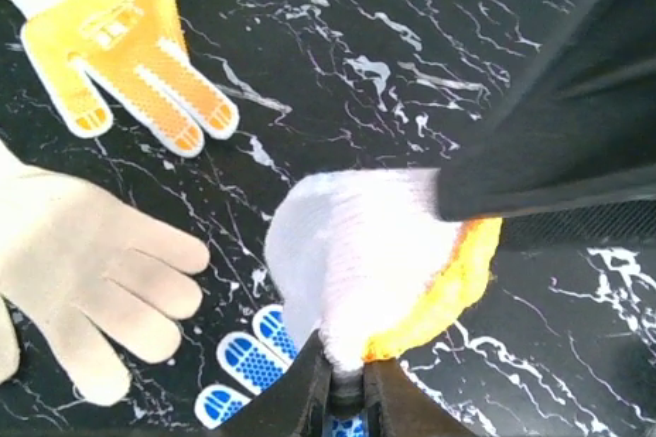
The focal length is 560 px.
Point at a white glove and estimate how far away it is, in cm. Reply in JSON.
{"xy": [37, 239], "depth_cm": 37.0}
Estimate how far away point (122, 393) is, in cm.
35.3
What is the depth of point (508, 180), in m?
0.12
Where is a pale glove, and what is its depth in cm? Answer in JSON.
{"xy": [376, 275], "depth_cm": 12.8}
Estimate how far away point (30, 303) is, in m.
0.36
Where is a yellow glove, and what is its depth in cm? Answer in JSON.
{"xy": [102, 24], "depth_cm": 43.0}
